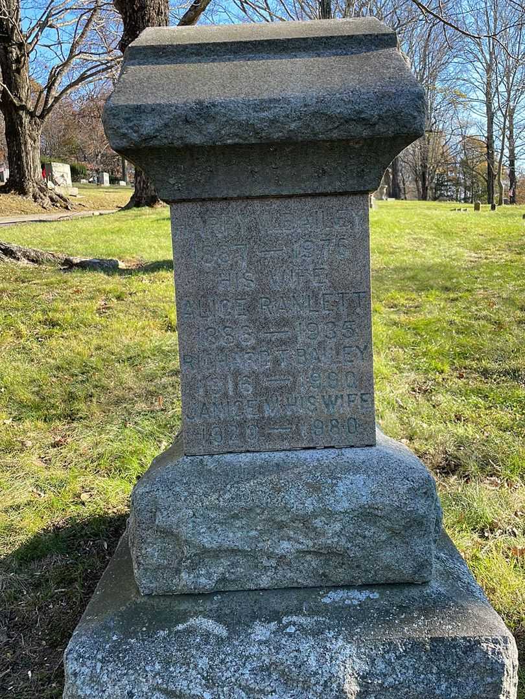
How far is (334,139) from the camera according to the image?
189 cm

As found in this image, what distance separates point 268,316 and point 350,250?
14.8 inches

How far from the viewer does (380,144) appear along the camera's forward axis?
194cm

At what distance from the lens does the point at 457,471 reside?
3.57m

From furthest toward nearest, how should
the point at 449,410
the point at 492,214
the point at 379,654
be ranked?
the point at 492,214, the point at 449,410, the point at 379,654

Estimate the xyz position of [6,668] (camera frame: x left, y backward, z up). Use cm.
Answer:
(101, -233, -125)

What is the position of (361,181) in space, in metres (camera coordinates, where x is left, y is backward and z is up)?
(-0.34, -2.03, 0.57)

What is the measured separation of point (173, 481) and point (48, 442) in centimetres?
215

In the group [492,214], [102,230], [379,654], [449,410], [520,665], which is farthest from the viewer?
[492,214]

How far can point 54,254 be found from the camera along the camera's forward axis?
8.93 metres

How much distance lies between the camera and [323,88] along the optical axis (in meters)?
1.86

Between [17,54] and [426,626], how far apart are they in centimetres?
2033

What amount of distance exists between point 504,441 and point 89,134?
2053 inches

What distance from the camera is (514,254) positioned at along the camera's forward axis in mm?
11242

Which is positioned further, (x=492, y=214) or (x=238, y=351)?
(x=492, y=214)

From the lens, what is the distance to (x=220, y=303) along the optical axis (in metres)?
2.13

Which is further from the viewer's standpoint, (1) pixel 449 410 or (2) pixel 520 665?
(1) pixel 449 410

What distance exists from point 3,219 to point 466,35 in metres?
14.5

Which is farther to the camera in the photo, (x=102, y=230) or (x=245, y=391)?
(x=102, y=230)

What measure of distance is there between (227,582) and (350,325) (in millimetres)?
1048

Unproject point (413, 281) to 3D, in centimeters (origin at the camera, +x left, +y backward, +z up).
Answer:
(-228, -894, 103)

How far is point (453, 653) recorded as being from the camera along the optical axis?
189 cm

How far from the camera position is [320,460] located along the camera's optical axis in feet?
7.17
